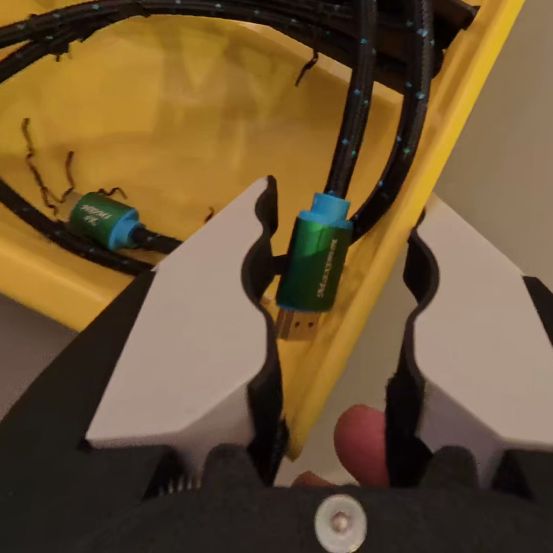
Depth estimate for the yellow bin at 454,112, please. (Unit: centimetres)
Estimated at 10.4 centimetres.
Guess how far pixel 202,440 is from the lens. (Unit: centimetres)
That's 7.0 centimetres.
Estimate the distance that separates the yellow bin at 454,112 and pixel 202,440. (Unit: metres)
It's about 0.095 metres.
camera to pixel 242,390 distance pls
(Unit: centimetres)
7.3 centimetres.
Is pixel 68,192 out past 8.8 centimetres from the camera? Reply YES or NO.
YES
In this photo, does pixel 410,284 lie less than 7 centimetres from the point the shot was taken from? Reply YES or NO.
NO
